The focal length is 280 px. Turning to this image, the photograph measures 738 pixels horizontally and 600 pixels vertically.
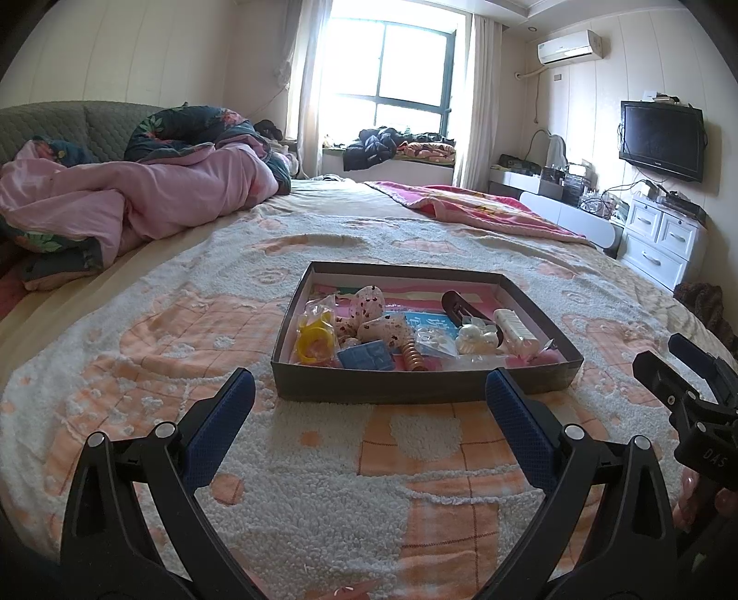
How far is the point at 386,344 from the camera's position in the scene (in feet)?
0.839

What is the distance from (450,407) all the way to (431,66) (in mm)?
3930

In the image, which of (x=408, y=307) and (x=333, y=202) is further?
(x=333, y=202)

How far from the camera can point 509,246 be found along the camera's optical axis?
0.695 metres

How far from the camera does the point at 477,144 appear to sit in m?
2.536

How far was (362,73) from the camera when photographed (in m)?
2.671

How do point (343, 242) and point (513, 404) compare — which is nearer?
point (513, 404)

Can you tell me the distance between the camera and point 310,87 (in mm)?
2098

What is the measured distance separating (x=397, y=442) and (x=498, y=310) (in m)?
0.200

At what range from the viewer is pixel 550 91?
1.962 meters

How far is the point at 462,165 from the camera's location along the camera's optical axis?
2.627 meters

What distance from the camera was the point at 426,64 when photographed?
8.762 ft

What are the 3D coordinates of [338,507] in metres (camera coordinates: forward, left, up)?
(0.137, 0.018, -0.129)

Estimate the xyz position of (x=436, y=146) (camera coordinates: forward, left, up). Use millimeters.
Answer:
(2689, -726, 1576)

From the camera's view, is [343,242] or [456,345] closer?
[456,345]

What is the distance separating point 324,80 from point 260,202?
6.927 ft

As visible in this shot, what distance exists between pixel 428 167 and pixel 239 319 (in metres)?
2.889
